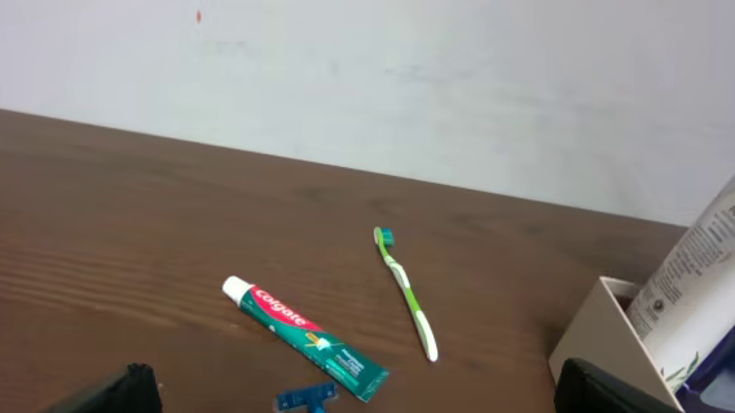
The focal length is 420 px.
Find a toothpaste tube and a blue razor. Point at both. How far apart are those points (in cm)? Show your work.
Toothpaste tube: at (360, 374), depth ≈ 29.2 cm
Blue razor: at (308, 396), depth ≈ 28.0 cm
Difference in the image plane ≈ 3.7 cm
Depth difference = 29.2 − 28.0 = 1.2 cm
Straight-line distance = √(difference in the image plane² + depth difference²) = √(3.7² + 1.2²) = 3.9 cm
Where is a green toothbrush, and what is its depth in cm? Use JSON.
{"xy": [383, 237], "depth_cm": 44.9}
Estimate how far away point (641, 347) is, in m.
0.238
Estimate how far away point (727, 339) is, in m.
0.255
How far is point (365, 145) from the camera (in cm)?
59.8
